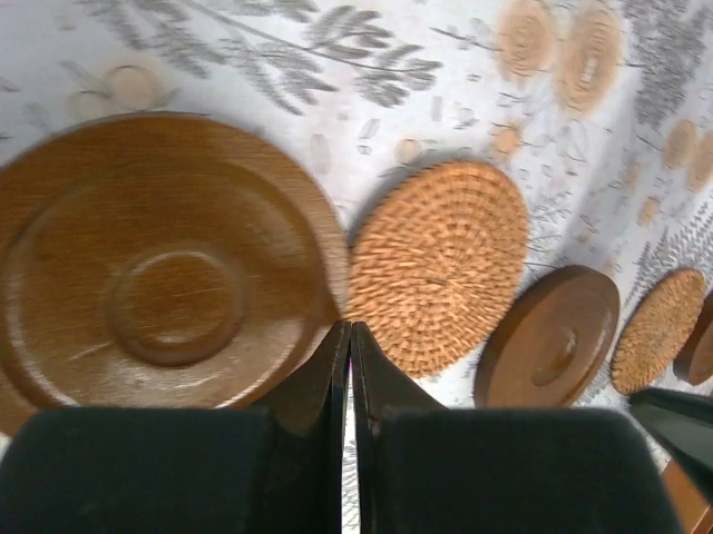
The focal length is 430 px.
What's the distance to the spot at (365, 35) from the camera position? The spot at (365, 35) sits about 13.2 centimeters away.
What's the distance to the spot at (575, 179) from the camera position? The spot at (575, 179) sits about 21.0 centimeters away.
What's the distance to the spot at (468, 166) from the camera position? The spot at (468, 166) sits about 16.7 centimeters away.
What's the distance to the spot at (693, 89) from the camera position? The spot at (693, 89) sits about 23.1 centimeters away.
What's the distance to the spot at (606, 193) from the camera position? The spot at (606, 193) sits about 22.8 centimeters away.
What's the distance to the spot at (123, 49) from the camera position? The spot at (123, 49) sits about 10.4 centimeters away.
Say the depth of the spot at (583, 65). I'd estimate 18.3 centimeters.
